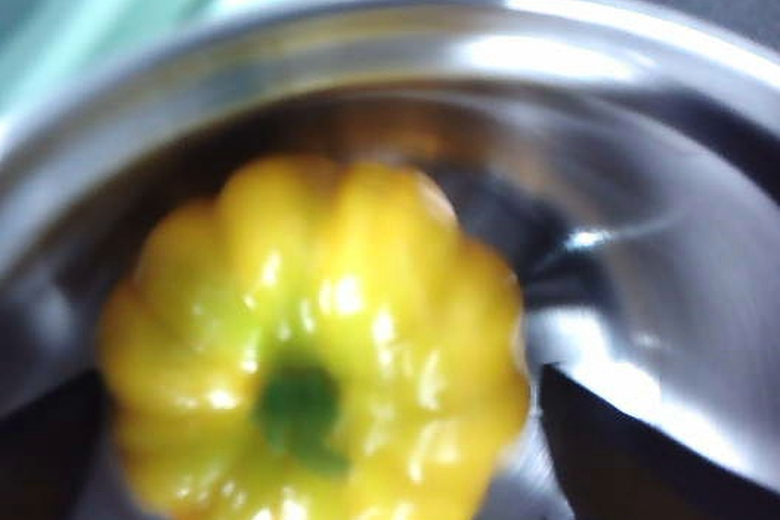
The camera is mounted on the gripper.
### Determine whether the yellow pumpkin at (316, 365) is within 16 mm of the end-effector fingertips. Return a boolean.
False

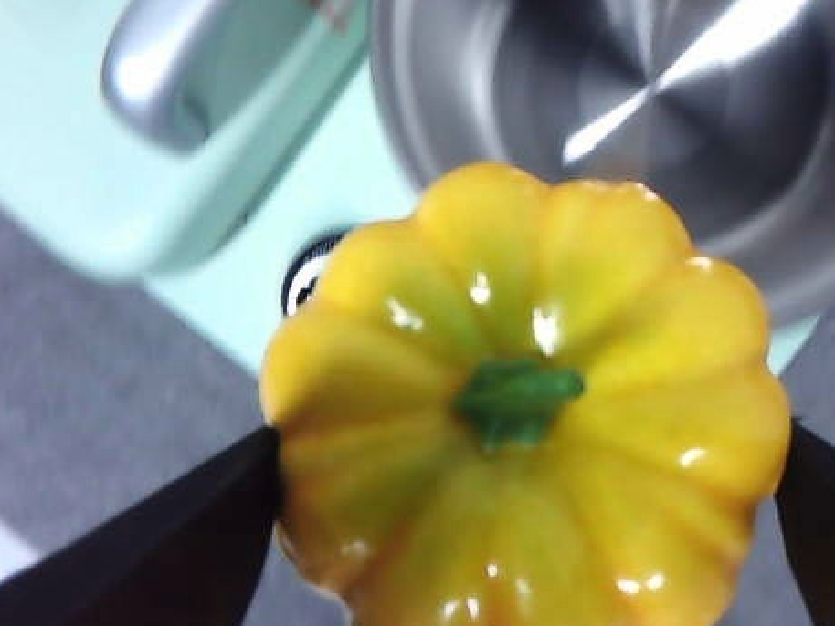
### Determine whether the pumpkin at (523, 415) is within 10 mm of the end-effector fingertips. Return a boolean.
False

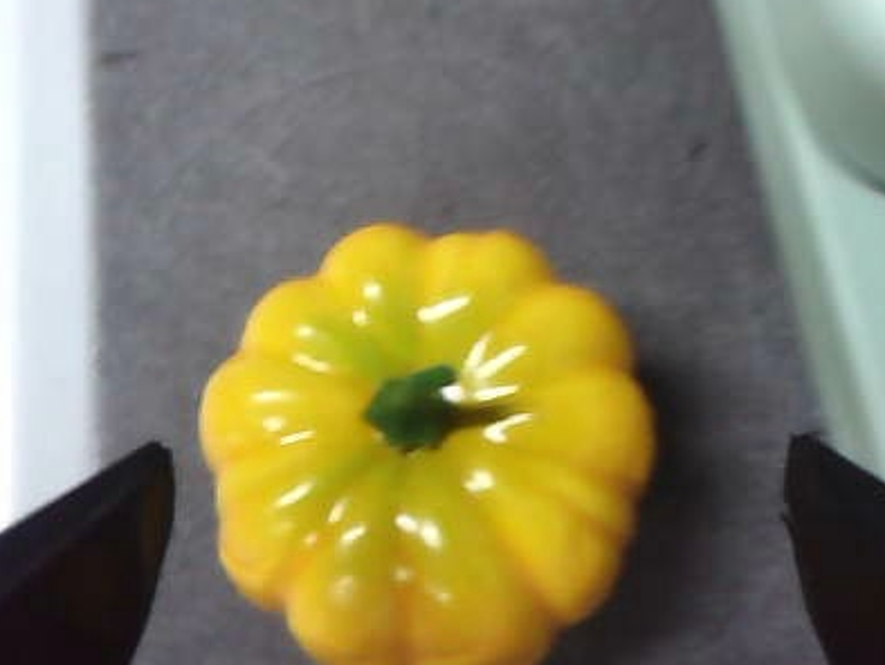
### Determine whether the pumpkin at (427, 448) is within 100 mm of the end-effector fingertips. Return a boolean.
True

